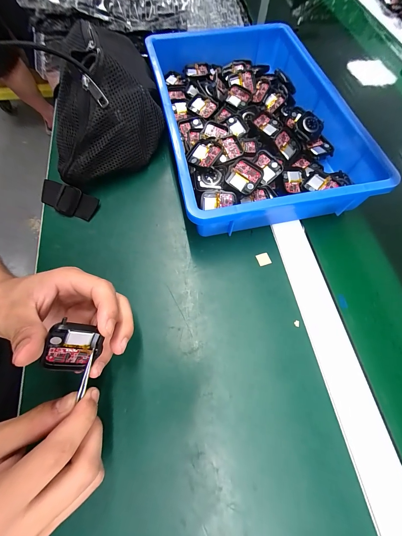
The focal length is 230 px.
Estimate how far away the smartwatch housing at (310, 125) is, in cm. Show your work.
Opposite edges: (298, 119), (320, 137)
Real size ≈ 4.2 cm
Size in the image = √((320 - 298)² + (137 - 119)²) = 28 px
Distance from the camera = focal length · real size / size in the image = 230 · 4.2 / 28 = 34.5 cm
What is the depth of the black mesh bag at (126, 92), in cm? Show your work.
Opposite edges: (79, 20), (94, 180)
Real size ≈ 21.3 cm
Size in the image = √((94 - 79)² + (180 - 20)²) = 161 px
Distance from the camera = focal length · real size / size in the image = 230 · 21.3 / 161 = 30.4 cm
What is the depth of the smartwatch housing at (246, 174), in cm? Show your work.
Opposite edges: (229, 167), (257, 186)
Real size ≈ 4.0 cm
Size in the image = √((257 - 229)² + (186 - 167)²) = 34 px
Distance from the camera = focal length · real size / size in the image = 230 · 4.0 / 34 = 27.1 cm
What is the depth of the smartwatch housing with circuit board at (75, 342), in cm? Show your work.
Opposite edges: (43, 347), (103, 346)
Real size ≈ 4.5 cm
Size in the image = √((103 - 43)² + (347 - 346)²) = 60 px
Distance from the camera = focal length · real size / size in the image = 230 · 4.5 / 60 = 17.2 cm
